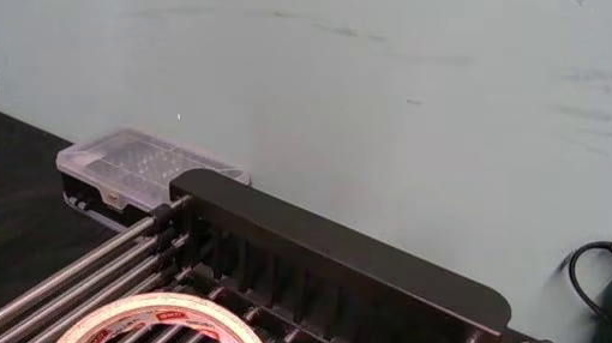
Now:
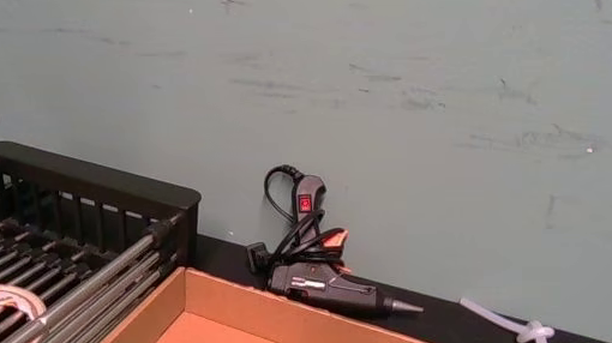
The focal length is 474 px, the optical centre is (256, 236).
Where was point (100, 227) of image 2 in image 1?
[334, 309]
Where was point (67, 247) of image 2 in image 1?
[278, 320]
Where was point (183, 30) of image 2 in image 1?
[481, 26]
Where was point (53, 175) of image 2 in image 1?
[276, 238]
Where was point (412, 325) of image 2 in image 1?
out of view
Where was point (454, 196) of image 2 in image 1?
out of view
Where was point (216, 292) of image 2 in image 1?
out of view
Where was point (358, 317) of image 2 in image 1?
out of view
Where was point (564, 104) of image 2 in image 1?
out of view
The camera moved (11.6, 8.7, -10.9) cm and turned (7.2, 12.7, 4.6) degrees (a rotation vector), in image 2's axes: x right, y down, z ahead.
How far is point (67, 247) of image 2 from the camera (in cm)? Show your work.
Same point in image 1: (278, 320)
Lens distortion: small
Corrected for the turn = (278, 320) rotated by (-7.2, -12.7, -4.6) degrees = (181, 387)
Disparity in y = 387 - 247 = 140 px
Pixels from centre = 387 - 236 = 151 px
Depth = (focal length * move down - pixels from centre * move ahead) / disparity = (474 * 8.7 - 151 * (-10.9)) / 140 = (4123.8 - (-1645.9)) / 140 = 5769.7 / 140 = 41.2 cm
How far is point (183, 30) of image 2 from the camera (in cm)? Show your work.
Same point in image 1: (481, 26)
Lens distortion: small
Corrected for the turn = (481, 26) rotated by (-7.2, -12.7, -4.6) degrees = (343, 94)
Disparity in x = 343 - 183 = 160 px
Pixels from centre = 343 - 256 = 87 px
Depth = (focal length * move right - pixels from centre * move ahead) / disparity = (474 * 11.6 - 87 * (-10.9)) / 160 = (5498.4 - (-948.3)) / 160 = 6446.7 / 160 = 40.3 cm
